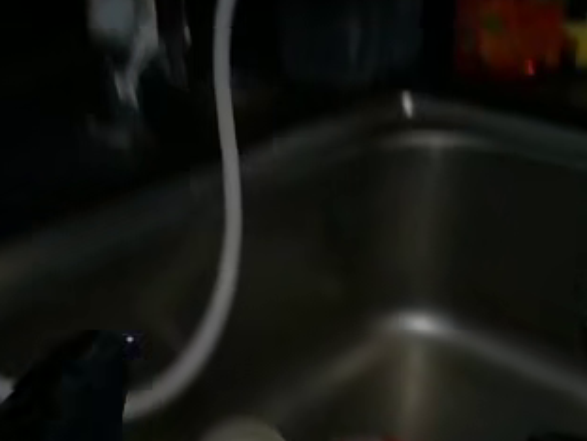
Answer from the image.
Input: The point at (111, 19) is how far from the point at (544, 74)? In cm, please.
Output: Roughly 39.9cm in a straight line.
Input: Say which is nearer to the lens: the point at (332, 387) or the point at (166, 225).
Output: The point at (166, 225) is nearer the lens.
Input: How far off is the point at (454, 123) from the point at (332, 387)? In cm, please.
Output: Close to 24.5cm.
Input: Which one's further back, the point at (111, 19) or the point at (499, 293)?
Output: I'd go with the point at (499, 293).
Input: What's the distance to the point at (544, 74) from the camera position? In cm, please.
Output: I'd estimate 69.3cm.
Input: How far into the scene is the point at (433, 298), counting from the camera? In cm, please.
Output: It's 68.0cm away.
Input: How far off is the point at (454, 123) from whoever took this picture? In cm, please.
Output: That's 66.0cm.
